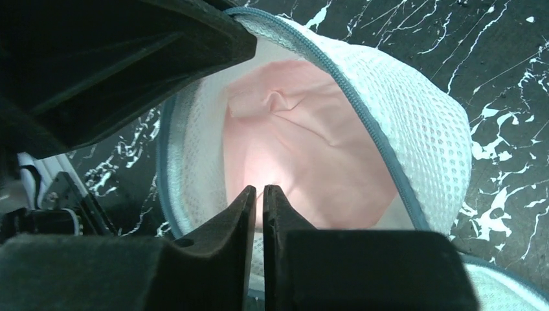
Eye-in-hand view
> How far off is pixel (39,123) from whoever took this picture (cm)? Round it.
8 centimeters
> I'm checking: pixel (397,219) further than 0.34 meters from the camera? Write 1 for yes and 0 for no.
0
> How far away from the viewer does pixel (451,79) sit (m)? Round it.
0.22 meters
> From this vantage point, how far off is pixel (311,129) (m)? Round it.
0.21 meters
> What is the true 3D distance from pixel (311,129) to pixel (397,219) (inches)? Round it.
3 inches
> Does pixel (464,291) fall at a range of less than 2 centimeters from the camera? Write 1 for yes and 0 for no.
0
